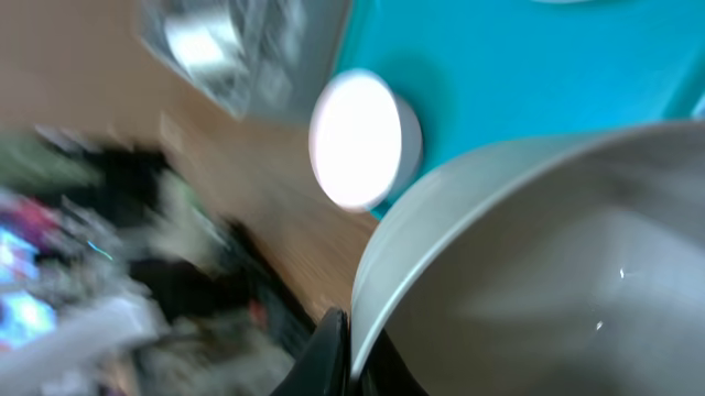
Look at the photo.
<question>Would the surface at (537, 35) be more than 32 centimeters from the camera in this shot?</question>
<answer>no</answer>
